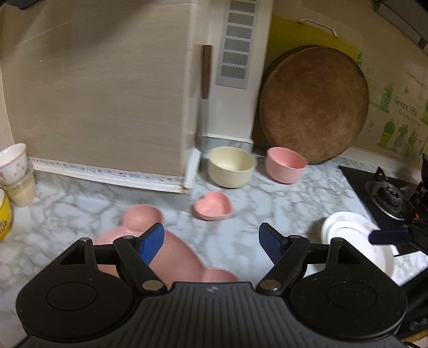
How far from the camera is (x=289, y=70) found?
0.42m

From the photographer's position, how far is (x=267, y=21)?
1.211 feet

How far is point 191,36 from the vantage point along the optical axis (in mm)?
222

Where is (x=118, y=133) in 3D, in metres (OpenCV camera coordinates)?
(-0.160, -0.076, 0.312)

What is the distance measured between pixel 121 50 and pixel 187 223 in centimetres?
31.8

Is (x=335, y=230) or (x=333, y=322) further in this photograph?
(x=335, y=230)

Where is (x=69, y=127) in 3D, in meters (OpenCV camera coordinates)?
(-0.271, -0.099, 0.306)

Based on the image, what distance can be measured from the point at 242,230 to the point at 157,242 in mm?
265

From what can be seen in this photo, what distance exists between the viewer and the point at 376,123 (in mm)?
606

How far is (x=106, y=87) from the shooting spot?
0.26m

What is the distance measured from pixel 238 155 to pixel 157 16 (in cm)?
37.9

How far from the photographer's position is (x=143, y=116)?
292 mm

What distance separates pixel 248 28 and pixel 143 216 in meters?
0.49

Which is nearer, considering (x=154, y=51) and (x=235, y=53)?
(x=154, y=51)

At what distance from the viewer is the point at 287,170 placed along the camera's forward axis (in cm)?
47.2

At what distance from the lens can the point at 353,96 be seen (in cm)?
45.1

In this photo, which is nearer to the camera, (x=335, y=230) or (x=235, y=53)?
(x=335, y=230)
